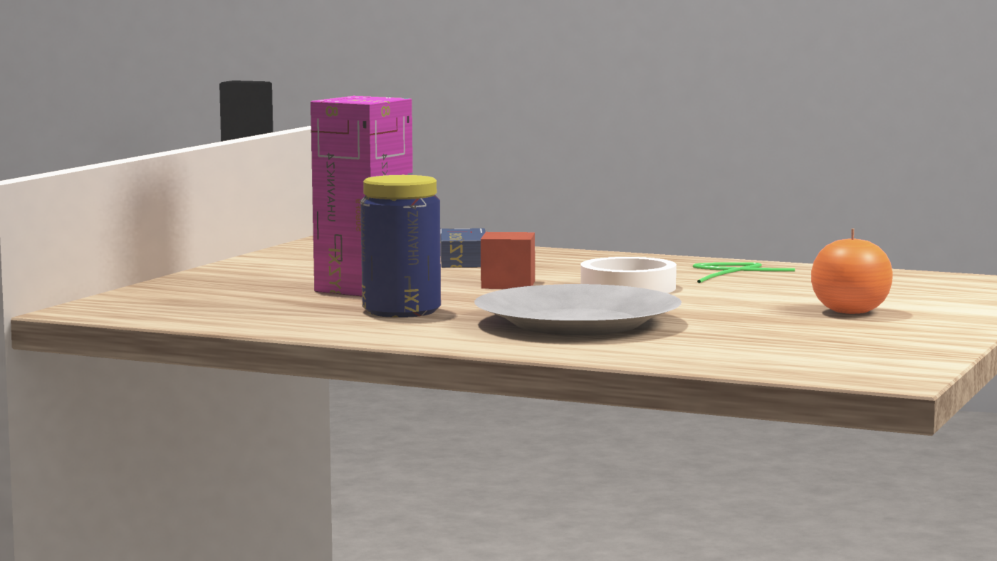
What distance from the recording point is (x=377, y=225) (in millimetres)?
1935

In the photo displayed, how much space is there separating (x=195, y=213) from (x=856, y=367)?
81.1cm

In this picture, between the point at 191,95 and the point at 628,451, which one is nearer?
the point at 628,451

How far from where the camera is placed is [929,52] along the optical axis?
16.578ft

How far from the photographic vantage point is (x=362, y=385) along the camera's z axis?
18.024 ft

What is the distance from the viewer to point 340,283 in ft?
6.793

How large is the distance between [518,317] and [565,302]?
0.146 m

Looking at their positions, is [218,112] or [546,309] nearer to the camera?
[546,309]

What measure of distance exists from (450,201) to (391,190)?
3.504 metres

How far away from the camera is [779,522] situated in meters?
4.221

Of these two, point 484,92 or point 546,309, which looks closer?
point 546,309

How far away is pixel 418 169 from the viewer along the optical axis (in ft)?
17.840

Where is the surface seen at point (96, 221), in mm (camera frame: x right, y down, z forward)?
(-393, -58, 2072)

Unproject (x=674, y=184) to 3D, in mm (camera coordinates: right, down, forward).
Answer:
(436, -240, 5268)

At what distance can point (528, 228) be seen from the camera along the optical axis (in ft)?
17.670

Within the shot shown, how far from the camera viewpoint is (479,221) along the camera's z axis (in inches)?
213.28

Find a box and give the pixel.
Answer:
[461, 247]

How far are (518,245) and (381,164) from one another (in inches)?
6.27
